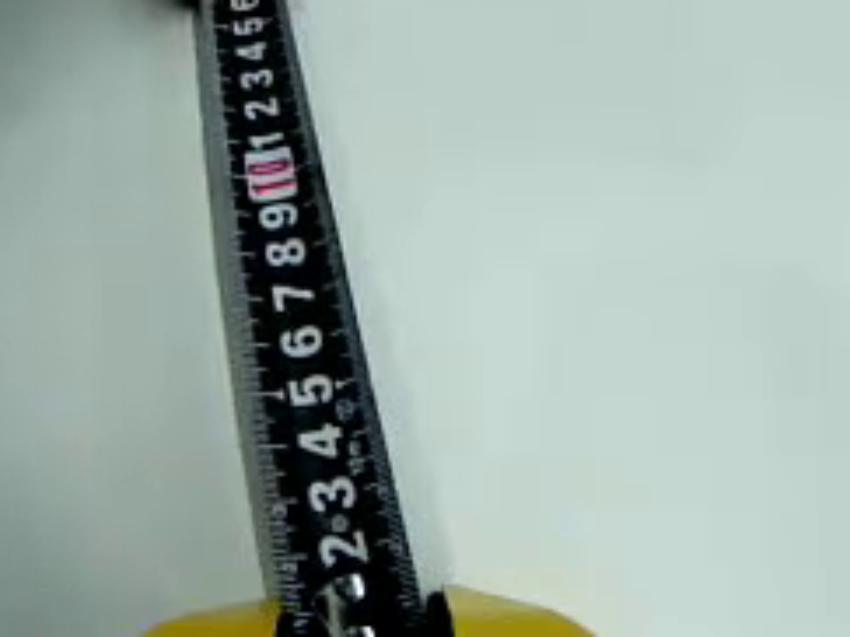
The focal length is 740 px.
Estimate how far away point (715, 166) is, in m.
0.169
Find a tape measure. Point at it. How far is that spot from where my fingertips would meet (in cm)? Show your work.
Where the fingertips would meet: pixel (367, 594), depth ≈ 12.5 cm
Tape measure: pixel (341, 572), depth ≈ 12.2 cm
Ahead = object depth - fingertip depth = 12.2 - 12.5 = -0.3 cm
Right of the fingertips ≈ -0.5 cm
Down from the fingertips ≈ -0.6 cm
Total distance = √(ahead² + right² + down²) = √((-0.3)² + (-0.5)² + (-0.6)²) = 0.8 cm
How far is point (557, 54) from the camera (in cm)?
19.0
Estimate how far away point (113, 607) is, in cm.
13.0
